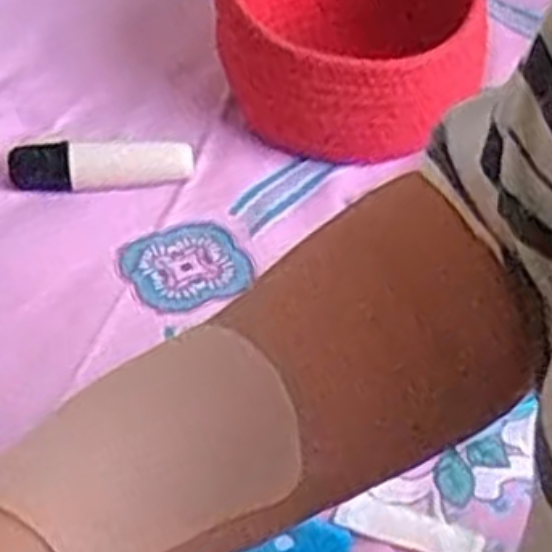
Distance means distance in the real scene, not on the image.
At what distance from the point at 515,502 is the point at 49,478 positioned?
0.443 meters

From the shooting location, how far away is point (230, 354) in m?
0.308

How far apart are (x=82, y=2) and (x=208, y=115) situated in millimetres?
204

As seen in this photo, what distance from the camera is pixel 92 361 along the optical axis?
0.726m

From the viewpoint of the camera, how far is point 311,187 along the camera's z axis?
83.3 centimetres

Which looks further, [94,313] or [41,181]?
[41,181]

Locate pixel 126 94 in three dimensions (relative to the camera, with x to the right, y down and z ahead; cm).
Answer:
(-12.2, -14.9, 91.6)

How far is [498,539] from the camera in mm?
625

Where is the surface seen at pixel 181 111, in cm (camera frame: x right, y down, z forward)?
(-7.6, -13.2, 89.5)

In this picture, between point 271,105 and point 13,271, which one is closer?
point 13,271

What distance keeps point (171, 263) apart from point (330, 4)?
24.9cm

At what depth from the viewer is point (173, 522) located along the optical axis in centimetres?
26.5

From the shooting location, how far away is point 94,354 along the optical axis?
0.729 m

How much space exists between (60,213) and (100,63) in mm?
183

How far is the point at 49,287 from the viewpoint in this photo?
0.770 meters

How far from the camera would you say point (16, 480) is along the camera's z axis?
0.244 m

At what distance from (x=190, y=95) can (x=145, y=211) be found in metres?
0.137

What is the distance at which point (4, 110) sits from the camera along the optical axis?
906 millimetres

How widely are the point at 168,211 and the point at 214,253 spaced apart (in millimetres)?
55

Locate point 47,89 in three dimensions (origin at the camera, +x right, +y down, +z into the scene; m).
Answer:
(-0.186, -0.153, 0.921)
